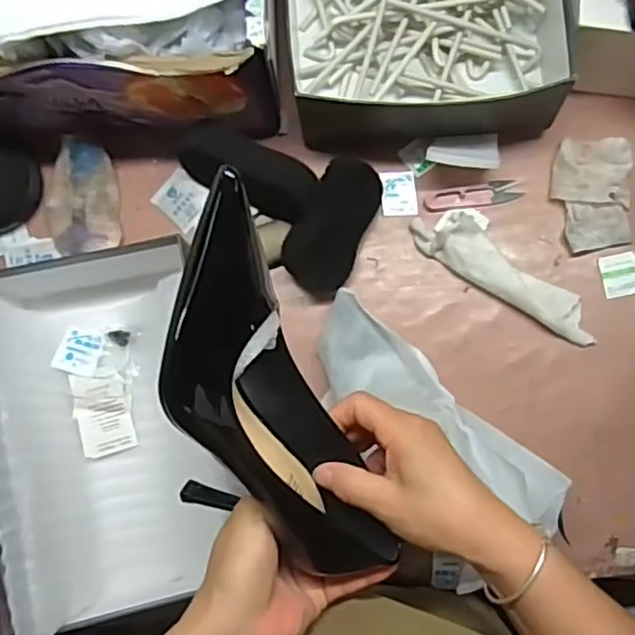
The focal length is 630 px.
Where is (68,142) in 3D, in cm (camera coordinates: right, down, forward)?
(-22.2, -16.1, 64.4)

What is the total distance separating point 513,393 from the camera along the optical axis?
23.45 inches

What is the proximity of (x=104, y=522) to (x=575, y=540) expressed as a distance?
0.444m

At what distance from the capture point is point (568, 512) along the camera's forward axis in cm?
58.4

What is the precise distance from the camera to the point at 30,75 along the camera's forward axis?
551 millimetres

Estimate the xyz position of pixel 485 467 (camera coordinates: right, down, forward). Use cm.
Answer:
(14.9, 13.0, 51.7)

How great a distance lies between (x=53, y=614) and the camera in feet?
1.713

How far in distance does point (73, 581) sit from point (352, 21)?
57.8cm

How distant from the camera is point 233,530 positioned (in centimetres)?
36.3

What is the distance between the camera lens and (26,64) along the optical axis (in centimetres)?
54.4

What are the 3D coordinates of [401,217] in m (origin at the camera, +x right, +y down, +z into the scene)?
(0.093, -0.100, 0.639)

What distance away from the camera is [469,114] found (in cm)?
62.1

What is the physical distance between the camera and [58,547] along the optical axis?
0.548 m

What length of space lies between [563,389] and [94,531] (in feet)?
1.510

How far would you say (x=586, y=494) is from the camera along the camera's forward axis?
0.583m

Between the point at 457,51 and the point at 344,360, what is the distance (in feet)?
1.104

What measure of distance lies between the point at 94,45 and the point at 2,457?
13.05 inches

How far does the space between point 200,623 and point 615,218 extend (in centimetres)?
54.0
